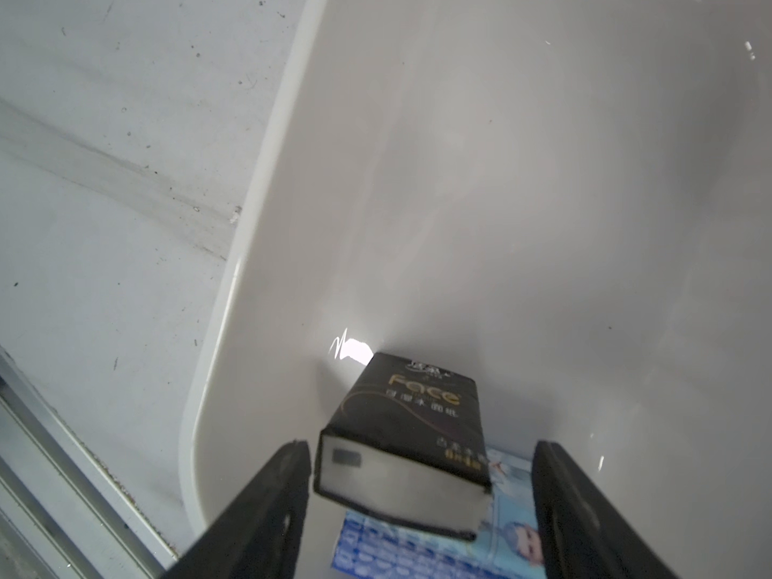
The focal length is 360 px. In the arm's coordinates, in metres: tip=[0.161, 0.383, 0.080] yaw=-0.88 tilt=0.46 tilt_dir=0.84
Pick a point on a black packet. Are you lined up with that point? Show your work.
Black packet: pixel (409, 420)
Where the gripper would land: (424, 463)
Offset right in the picture ≈ -0.005 m
Offset up in the picture ≈ 0.004 m
Picture right, in the arm's axes = (cos(yaw), sin(yaw)) = (cos(-0.88), sin(-0.88)) = (0.637, -0.771)
Picture up, in the arm's axes = (-sin(yaw), cos(yaw)) = (0.771, 0.637)
Move = offset right * picture right + offset up * picture up = -0.005 * (0.637, -0.771) + 0.004 * (0.771, 0.637) = (0.000, 0.006) m
Target = tip + move = (0.161, 0.383) + (0.000, 0.006) = (0.161, 0.389) m
Length of the move = sqrt(0.000^2 + 0.006^2) = 0.006 m
Lined up (within 0.02 m)? 0.006 < 0.02, so yes
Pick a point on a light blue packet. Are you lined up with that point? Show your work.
Light blue packet: pixel (422, 548)
Where the gripper would land: (424, 463)
Offset right in the picture ≈ -0.001 m
Offset up in the picture ≈ -0.032 m
Picture right, in the arm's axes = (cos(yaw), sin(yaw)) = (cos(-0.88), sin(-0.88)) = (0.637, -0.771)
Picture up, in the arm's axes = (-sin(yaw), cos(yaw)) = (0.771, 0.637)
Move = offset right * picture right + offset up * picture up = -0.001 * (0.637, -0.771) + (-0.032) * (0.771, 0.637) = (-0.025, -0.020) m
Target = tip + move = (0.161, 0.383) + (-0.025, -0.020) = (0.136, 0.363) m
Length of the move = sqrt((-0.025)^2 + (-0.020)^2) = 0.032 m
Lined up (within 0.02 m)? 0.032 >= 0.02, so no
